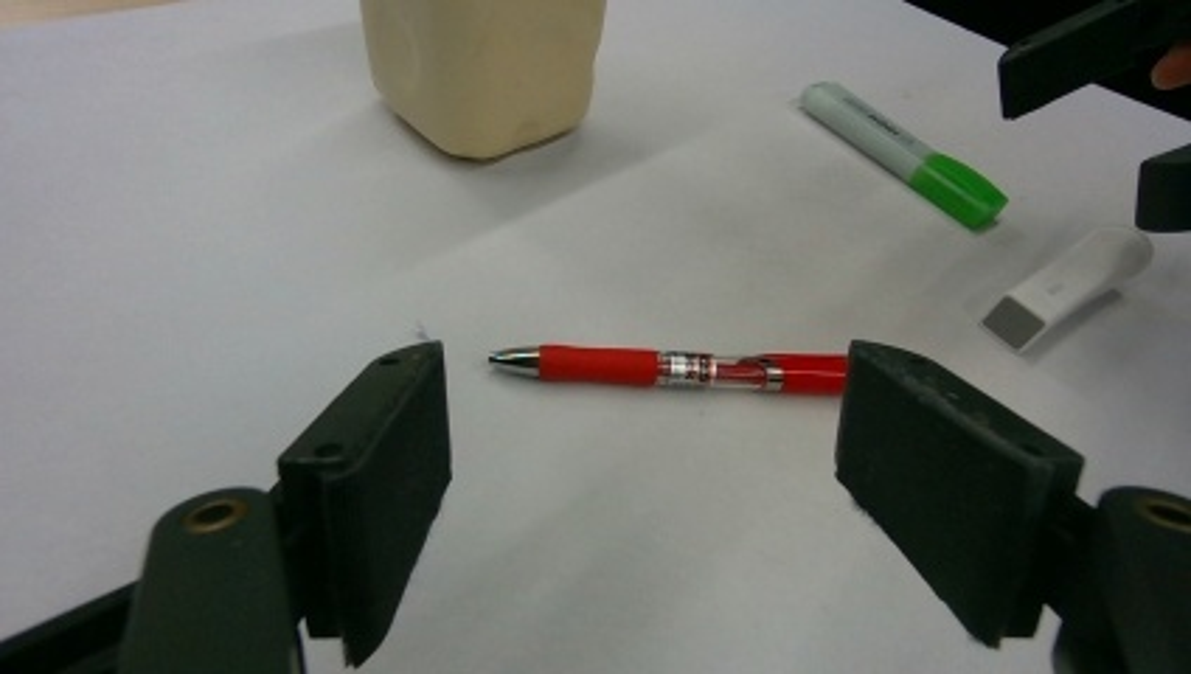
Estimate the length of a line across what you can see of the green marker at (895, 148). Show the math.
Actual size ≈ 11.9 cm
Edge pixels: (807, 90), (994, 214)
Size in the image = √((994 − 807)² + (214 − 90)²) = 224 px
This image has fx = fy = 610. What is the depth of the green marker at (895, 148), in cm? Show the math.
Depth = focal length × actual size / size in the image = 610 × 11.9 / 224 = 32.4 cm
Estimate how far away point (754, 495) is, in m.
0.184
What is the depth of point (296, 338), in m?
0.198
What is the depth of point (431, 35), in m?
0.226
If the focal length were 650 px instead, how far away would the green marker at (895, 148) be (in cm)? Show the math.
Depth = focal length × actual size / size in the image = 650 × 11.9 / 224 = 34.5 cm
